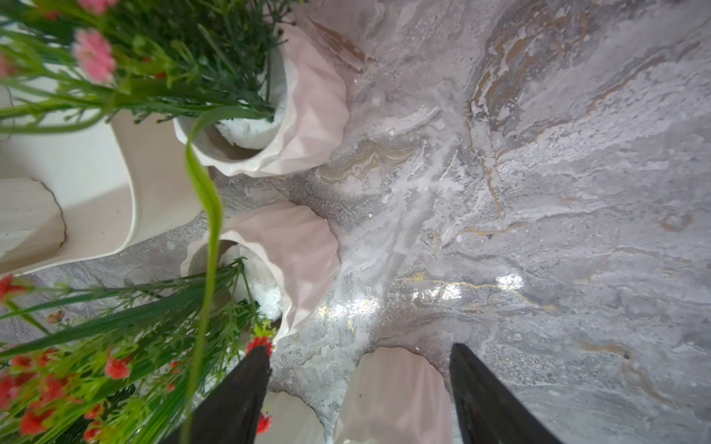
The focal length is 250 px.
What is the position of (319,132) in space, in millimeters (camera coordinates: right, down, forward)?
(-22, -48, 150)

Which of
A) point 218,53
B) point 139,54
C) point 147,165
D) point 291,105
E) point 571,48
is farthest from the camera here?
point 147,165

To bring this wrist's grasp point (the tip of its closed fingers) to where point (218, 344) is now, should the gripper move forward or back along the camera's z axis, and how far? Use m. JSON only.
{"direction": "forward", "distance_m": 0.050}

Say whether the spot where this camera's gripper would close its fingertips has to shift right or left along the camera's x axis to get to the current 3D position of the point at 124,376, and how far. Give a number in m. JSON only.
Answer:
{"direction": "left", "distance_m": 0.099}

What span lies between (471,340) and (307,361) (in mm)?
162

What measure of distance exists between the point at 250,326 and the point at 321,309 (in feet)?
0.275

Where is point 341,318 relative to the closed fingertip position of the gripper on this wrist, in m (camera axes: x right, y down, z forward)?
(-0.014, 0.039, 0.143)

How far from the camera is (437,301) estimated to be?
0.681 ft

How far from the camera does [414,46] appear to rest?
17.2cm

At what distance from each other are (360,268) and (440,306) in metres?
0.073

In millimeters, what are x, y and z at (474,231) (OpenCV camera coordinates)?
(89, 9, 188)

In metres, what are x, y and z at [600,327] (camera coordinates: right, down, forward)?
(0.175, 0.074, 0.178)

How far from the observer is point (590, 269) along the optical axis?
17.2 cm

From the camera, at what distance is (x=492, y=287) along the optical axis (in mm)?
193

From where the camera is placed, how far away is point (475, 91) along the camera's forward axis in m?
0.168

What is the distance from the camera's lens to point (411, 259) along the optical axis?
0.675ft

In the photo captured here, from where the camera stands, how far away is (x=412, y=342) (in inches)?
8.78

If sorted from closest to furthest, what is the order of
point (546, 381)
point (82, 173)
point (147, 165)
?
point (147, 165) → point (546, 381) → point (82, 173)

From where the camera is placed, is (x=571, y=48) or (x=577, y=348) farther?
(x=577, y=348)

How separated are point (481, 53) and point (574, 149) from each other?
8.4cm

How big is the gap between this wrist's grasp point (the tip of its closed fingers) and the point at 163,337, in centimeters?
10.6

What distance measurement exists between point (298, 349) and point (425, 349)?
0.426 ft

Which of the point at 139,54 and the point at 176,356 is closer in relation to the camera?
the point at 139,54

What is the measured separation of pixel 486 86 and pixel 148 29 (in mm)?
177

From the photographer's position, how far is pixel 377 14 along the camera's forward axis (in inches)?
6.84

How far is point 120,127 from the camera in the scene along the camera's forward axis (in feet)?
0.535
